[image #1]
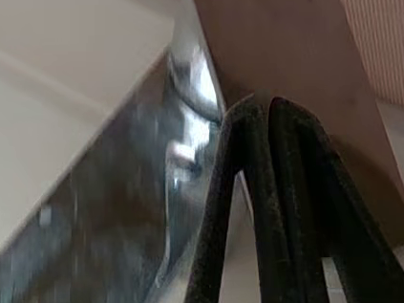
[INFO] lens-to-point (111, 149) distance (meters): 0.178
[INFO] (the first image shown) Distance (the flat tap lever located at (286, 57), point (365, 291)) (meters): 0.075
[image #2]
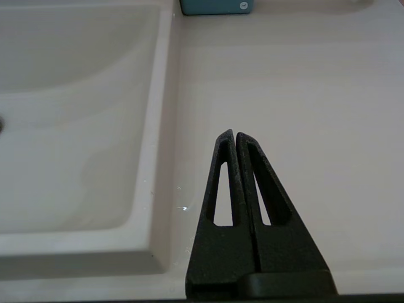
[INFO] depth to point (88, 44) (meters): 0.396
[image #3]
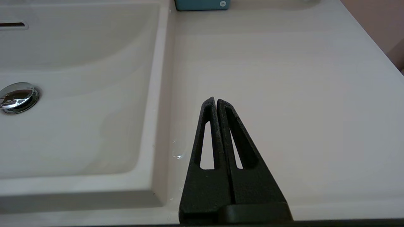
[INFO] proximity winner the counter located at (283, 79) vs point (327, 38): counter located at (283, 79)
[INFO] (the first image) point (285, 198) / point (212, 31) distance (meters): 0.065
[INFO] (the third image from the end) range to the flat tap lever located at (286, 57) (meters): 0.149
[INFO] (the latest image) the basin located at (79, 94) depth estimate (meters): 0.380
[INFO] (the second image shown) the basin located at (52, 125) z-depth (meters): 0.397
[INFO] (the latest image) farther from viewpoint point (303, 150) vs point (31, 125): point (31, 125)
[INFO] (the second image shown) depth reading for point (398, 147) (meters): 0.287
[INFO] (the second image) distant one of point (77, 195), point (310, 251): point (77, 195)
